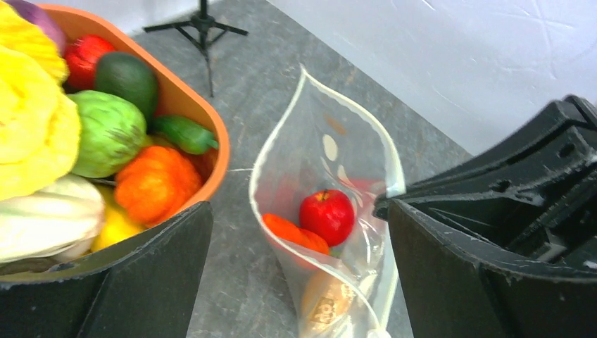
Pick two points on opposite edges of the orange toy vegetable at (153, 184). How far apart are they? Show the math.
Physical size: about 7.0 cm
Endpoints: (127, 211), (183, 156)
Apparent size = sqrt((183 - 127)^2 + (211 - 156)^2) = 78 px
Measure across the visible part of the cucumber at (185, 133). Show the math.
Physical size: about 3.0 cm
Endpoints: (178, 147), (192, 120)
Apparent size = sqrt((192 - 178)^2 + (147 - 120)^2) = 30 px
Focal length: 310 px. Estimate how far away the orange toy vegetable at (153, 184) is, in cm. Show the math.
Depth = focal length * physical size / apparent size = 310 * 7.0 / 78 = 27.8 cm
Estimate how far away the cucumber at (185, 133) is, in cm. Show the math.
Depth = focal length * physical size / apparent size = 310 * 3.0 / 30 = 31.0 cm
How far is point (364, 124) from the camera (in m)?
0.235
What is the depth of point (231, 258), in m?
0.397
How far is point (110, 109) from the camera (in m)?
0.237
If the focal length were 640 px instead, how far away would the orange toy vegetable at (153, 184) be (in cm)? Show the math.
Depth = focal length * physical size / apparent size = 640 * 7.0 / 78 = 57.4 cm
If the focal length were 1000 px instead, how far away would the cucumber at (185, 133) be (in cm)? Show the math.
Depth = focal length * physical size / apparent size = 1000 * 3.0 / 30 = 100.0 cm
